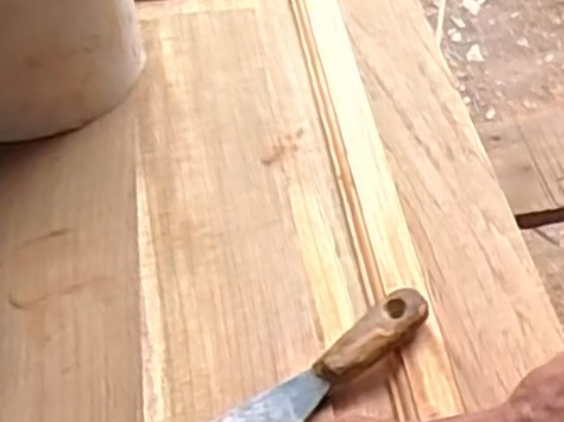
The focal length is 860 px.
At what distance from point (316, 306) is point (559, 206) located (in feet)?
0.71

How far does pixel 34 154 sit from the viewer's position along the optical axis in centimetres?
68.0

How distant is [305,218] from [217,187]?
70mm

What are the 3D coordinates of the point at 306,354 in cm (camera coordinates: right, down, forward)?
(1.7, 8.6, 54.4)

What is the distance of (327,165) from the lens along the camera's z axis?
0.66m

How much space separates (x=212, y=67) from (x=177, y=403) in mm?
300

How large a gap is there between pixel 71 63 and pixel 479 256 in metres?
0.32

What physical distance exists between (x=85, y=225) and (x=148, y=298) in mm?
81

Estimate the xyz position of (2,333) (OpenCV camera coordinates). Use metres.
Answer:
(-0.164, 0.070, 0.573)

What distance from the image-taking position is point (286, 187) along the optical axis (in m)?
0.63

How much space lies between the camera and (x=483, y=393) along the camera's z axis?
0.51 meters

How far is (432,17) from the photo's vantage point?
206.1cm

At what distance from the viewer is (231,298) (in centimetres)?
57.3

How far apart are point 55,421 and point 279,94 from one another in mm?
296

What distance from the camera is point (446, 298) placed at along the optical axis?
559mm

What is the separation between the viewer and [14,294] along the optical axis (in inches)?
23.31

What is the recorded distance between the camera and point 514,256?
57.5 centimetres

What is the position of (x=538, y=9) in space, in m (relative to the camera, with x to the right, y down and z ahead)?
(0.644, -0.508, 2.066)
